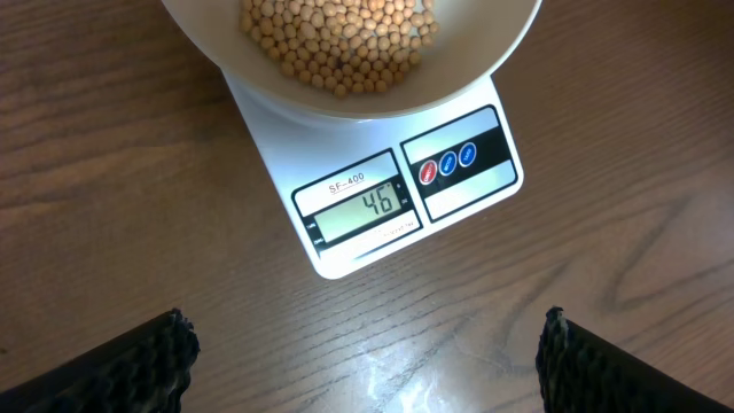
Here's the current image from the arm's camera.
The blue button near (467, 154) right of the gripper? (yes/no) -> yes
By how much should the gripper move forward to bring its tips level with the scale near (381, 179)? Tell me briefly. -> 5.7 inches ahead.
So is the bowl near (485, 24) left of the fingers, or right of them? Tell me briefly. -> Right, as far as I can tell.
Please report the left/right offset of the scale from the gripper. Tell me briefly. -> 0.3 inches to the right.
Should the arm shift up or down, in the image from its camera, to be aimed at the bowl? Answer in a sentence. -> Move up in the image.
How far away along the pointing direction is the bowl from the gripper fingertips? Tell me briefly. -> About 5.2 inches along the axis.
